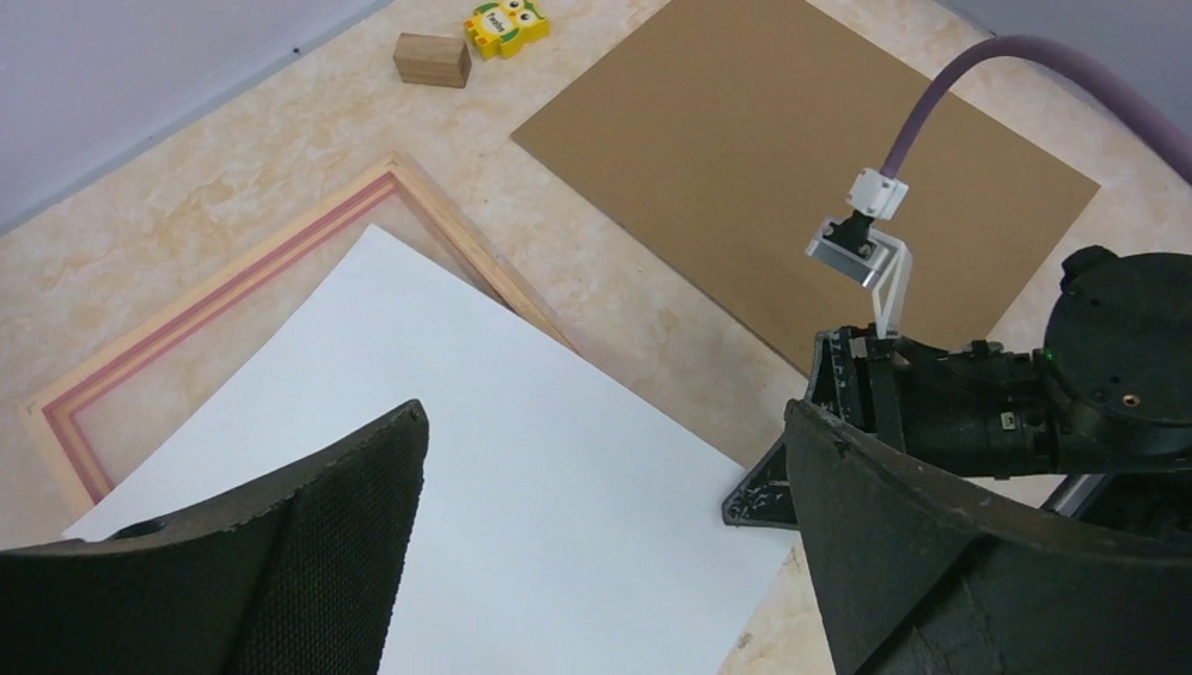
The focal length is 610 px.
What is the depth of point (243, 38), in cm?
54.8
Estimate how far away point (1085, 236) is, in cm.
49.6
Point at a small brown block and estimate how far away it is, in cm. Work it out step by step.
Pixel: (432, 59)
Edge pixels: (393, 56), (470, 64)
Span in pixels = √((470 - 393)² + (64 - 56)²) = 77 px
Actual span ≈ 6.7 cm
Depth = focal length · actual span / span in pixels = 610 · 6.7 / 77 = 53.1 cm
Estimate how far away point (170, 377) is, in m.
0.460
